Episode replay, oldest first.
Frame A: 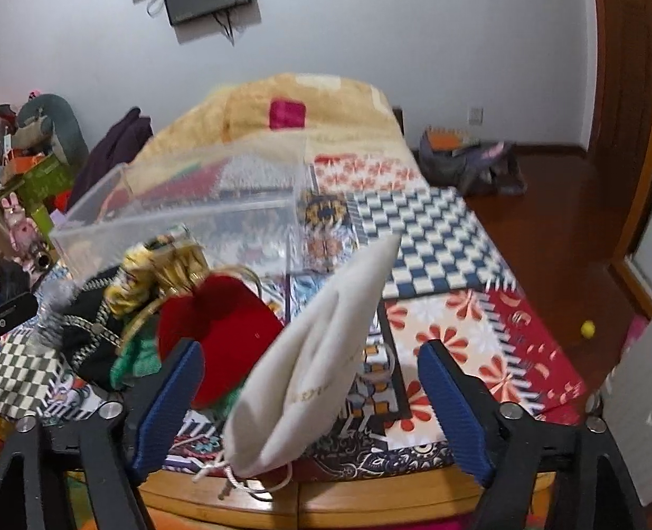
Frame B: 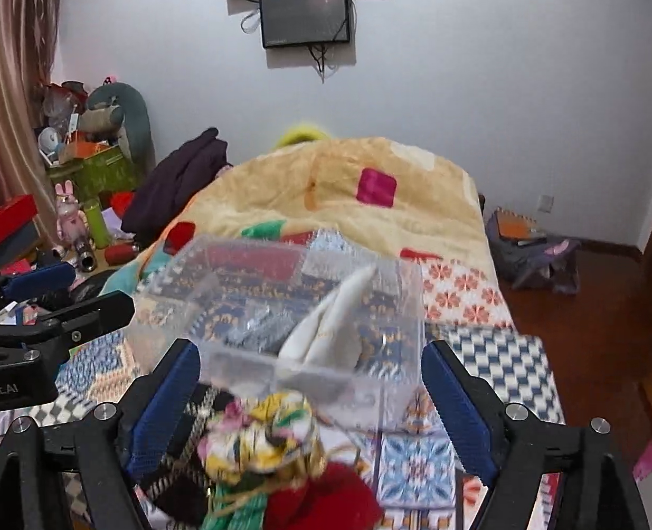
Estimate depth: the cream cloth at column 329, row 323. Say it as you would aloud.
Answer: Twenty-five centimetres
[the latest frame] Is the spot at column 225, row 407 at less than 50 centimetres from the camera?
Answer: Yes
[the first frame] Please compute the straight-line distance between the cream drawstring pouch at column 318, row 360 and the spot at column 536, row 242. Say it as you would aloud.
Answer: One hundred twenty-seven centimetres
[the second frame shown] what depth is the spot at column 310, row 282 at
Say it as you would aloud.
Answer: Thirty-seven centimetres
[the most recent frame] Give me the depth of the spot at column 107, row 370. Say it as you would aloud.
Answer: Twenty-eight centimetres
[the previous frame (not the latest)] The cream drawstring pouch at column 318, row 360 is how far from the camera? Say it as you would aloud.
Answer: Twelve centimetres
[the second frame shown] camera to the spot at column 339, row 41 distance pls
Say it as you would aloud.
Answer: One hundred fifteen centimetres
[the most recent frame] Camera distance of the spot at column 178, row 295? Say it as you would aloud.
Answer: Thirty-three centimetres
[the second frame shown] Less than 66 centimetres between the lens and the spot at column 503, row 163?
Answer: No
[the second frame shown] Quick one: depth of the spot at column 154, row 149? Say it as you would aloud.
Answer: One hundred sixty-three centimetres
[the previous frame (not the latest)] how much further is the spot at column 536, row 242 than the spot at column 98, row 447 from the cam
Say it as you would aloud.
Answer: One hundred three centimetres
